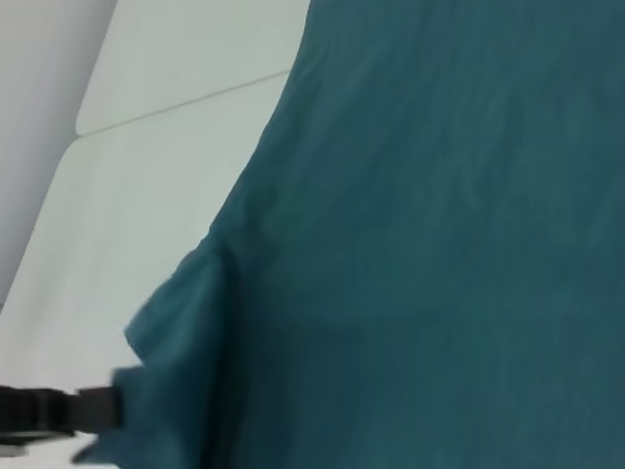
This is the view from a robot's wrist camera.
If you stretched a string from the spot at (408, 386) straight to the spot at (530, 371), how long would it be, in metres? 0.06 m
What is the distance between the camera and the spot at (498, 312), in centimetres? Around 38 cm.
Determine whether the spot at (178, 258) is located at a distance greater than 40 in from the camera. No.
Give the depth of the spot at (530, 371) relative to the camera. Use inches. Depth: 14 in.
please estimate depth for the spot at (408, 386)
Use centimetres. The depth is 40 cm.
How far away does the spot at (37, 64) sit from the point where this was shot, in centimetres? I'd say 86 cm.
